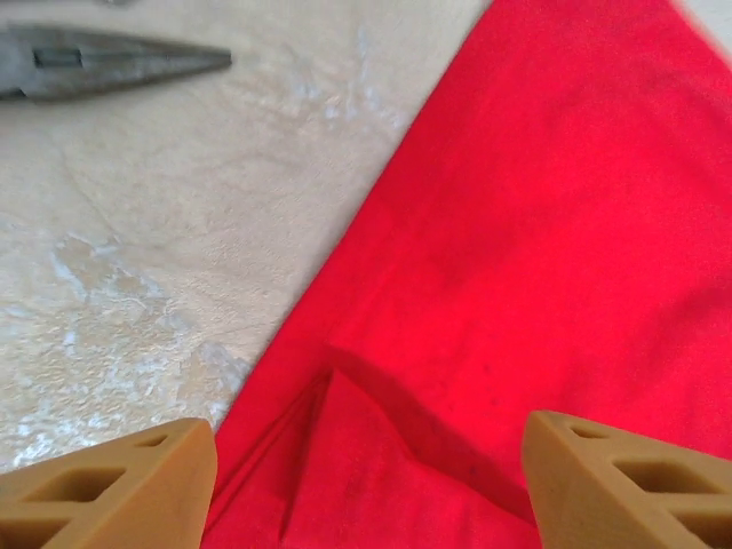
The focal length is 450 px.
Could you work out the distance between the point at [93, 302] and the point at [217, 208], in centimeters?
4.5 cm
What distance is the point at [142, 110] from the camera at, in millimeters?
133 mm
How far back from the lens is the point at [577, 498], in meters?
0.072 m
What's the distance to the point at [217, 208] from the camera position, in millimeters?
138 mm
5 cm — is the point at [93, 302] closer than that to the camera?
nope
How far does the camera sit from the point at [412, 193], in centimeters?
15.4 cm
